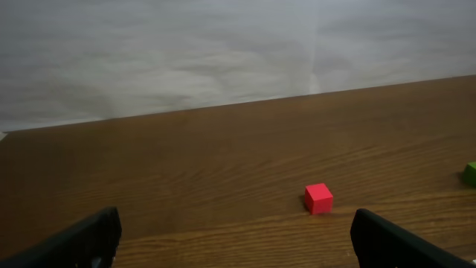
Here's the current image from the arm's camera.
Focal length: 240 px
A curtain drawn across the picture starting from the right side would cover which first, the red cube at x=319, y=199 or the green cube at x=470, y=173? The green cube
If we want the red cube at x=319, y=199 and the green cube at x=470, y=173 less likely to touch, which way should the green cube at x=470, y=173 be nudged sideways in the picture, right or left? Right
